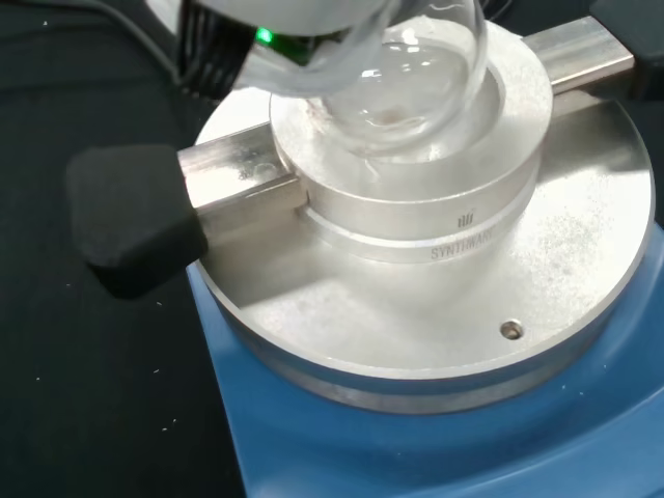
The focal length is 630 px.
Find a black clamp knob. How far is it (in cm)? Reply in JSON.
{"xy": [131, 218], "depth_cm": 16.3}
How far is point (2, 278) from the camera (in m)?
0.301
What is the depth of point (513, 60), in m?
0.179
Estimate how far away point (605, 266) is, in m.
0.173
